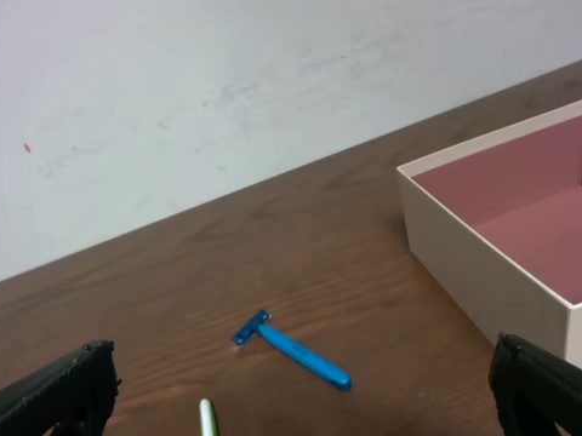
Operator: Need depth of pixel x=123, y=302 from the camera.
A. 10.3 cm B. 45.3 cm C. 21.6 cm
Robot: B. 45.3 cm
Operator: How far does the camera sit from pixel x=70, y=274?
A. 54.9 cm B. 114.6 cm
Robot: A. 54.9 cm
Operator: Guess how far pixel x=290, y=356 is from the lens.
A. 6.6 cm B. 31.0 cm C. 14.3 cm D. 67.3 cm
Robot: B. 31.0 cm
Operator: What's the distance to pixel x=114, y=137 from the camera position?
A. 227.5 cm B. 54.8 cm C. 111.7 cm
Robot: B. 54.8 cm
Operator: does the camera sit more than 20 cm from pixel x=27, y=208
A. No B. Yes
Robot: B. Yes
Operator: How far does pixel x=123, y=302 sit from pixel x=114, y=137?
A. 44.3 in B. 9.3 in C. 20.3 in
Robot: B. 9.3 in
